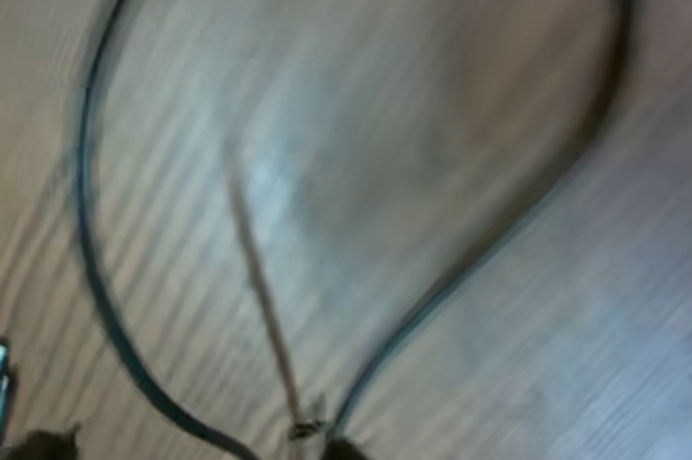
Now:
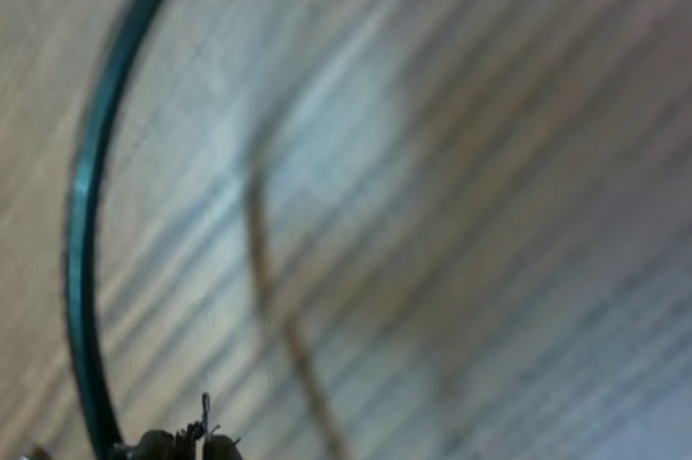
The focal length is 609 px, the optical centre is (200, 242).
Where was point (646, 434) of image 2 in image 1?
[354, 249]
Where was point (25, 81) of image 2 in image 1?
out of view
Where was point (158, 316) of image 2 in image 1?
[57, 232]
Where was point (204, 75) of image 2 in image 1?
[56, 68]
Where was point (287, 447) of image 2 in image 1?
[153, 304]
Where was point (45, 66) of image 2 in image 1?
out of view
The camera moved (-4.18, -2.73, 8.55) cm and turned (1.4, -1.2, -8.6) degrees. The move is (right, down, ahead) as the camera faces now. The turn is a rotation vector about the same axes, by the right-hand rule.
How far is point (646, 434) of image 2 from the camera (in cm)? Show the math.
In image 1: (354, 249)
Lens distortion: small
Without the rotation = (354, 249) rotated by (-1.4, 1.2, 8.6) degrees = (364, 288)
Disparity in x = 364 - 646 = -282 px
Pixels from centre = 364 - 200 = 164 px
Depth = (focal length * move right - pixels from centre * move ahead) / disparity = (609 * (-4.18) - 164 * 8.55) / (-282) = (-2545.62 - 1402.2) / (-282) = -3947.82 / (-282) = 14.0 cm
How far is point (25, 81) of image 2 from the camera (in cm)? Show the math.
In image 1: out of view, so can't triangulate
Depth by eye ~ 16.7 cm
